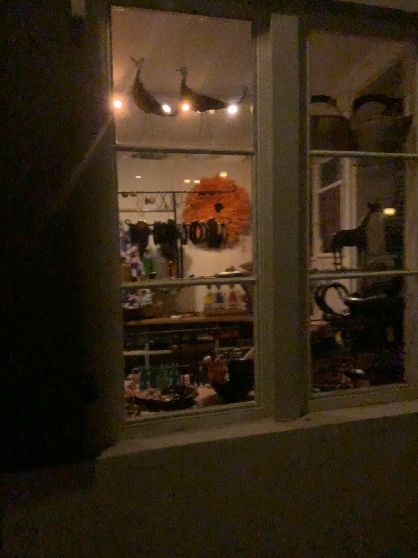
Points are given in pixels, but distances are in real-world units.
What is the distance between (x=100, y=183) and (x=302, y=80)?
859 millimetres

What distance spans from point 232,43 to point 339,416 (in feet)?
6.48

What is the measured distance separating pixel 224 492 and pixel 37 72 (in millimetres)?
1483

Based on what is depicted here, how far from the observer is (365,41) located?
2.66 meters

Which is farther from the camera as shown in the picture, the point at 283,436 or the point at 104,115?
the point at 283,436

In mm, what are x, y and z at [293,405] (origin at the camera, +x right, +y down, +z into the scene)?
(323, 499, 1764)

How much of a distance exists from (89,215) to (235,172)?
133 inches

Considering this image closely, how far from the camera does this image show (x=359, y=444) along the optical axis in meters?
1.79

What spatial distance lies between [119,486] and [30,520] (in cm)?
28

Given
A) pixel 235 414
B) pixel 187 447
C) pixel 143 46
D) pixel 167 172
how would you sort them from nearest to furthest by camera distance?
pixel 187 447, pixel 235 414, pixel 143 46, pixel 167 172

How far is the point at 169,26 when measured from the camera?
92.2 inches

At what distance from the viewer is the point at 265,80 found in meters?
1.71

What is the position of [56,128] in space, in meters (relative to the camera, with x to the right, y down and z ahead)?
(-0.45, -0.43, 1.39)

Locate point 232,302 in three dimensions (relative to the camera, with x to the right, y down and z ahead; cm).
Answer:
(24, 30, 459)

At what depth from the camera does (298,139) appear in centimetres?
173

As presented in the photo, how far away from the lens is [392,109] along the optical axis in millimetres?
1997

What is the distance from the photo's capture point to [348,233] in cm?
198

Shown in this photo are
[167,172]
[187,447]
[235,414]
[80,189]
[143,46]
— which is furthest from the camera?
[167,172]

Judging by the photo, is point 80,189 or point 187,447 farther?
point 187,447

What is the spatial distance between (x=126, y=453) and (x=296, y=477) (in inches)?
25.1

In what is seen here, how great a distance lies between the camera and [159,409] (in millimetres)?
1717

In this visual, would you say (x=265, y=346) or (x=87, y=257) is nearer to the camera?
(x=87, y=257)

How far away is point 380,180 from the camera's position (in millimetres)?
2869
